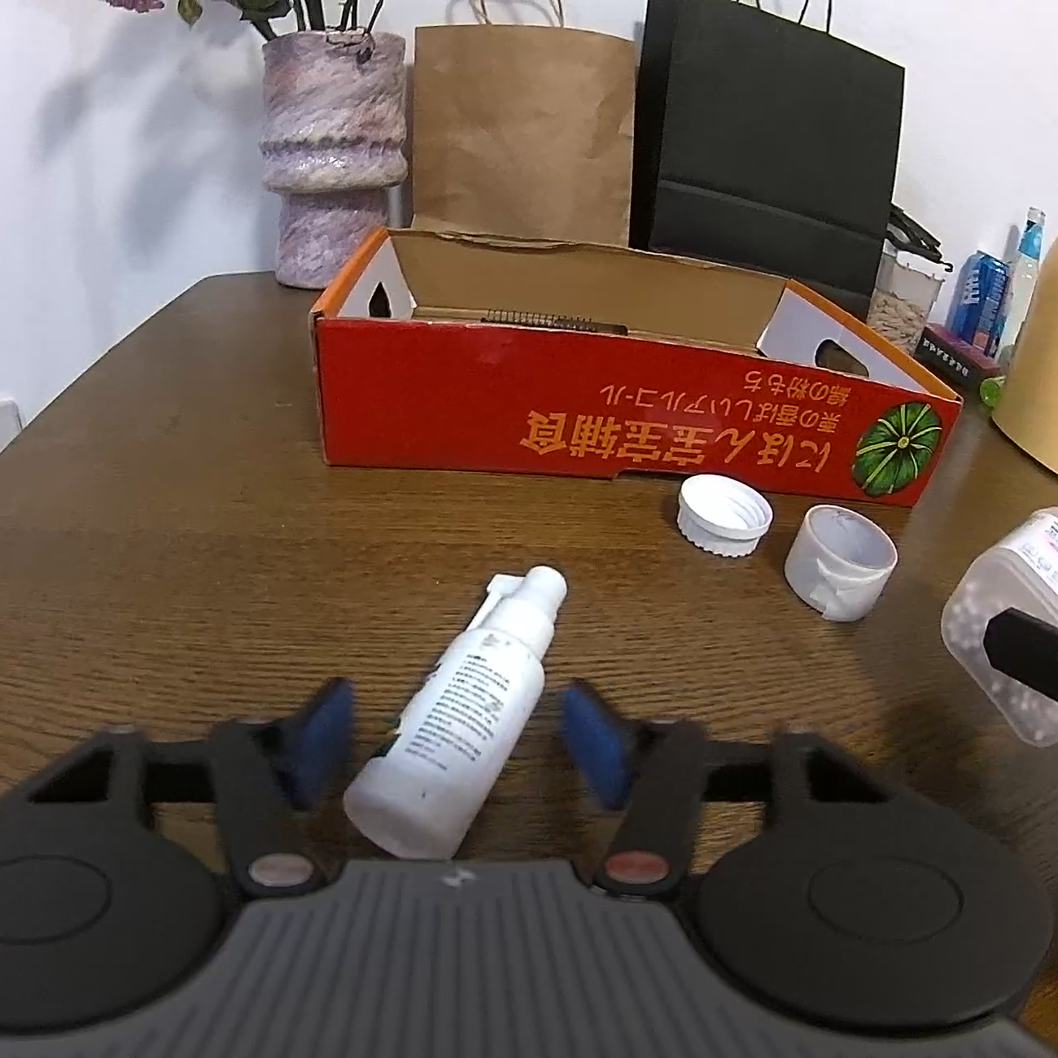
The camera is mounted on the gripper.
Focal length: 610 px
Prompt: Which has the larger depth value, the red cardboard box at 715,380 or the black bag at 765,155?
Response: The black bag

Prompt: Of the brown bag at 521,130 and the white spray bottle at 417,795, which lies nearer to the camera?
Response: The white spray bottle

Prompt: need width of the white spray bottle at 417,795
In mm, please.
Response: 26 mm

